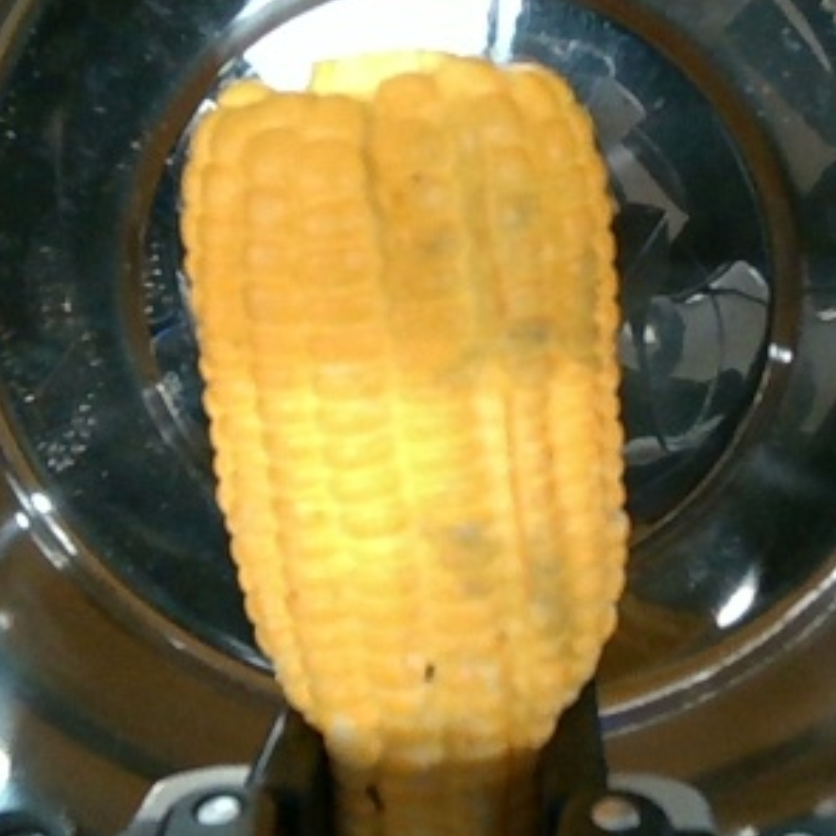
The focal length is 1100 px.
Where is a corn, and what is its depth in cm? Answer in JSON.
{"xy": [392, 222], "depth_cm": 11.1}
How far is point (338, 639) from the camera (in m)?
0.12
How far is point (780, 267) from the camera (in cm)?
21.5
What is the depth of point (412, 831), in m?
0.13
